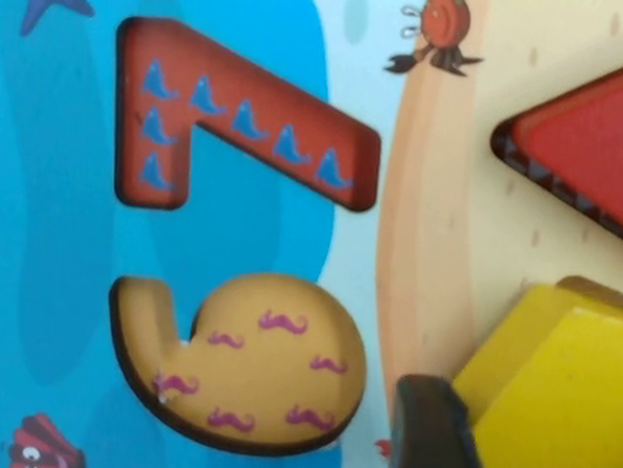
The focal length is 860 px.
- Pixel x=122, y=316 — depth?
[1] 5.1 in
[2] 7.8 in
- 1
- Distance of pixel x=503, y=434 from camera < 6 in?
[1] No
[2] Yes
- 2
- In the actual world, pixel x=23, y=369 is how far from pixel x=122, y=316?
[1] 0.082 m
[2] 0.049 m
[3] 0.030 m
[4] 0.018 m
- 4
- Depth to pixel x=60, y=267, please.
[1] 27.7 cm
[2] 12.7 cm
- 2
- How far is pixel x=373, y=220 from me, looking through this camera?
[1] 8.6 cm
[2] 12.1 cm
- 2
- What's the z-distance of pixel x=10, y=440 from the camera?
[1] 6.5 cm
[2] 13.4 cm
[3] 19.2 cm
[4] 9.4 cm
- 2
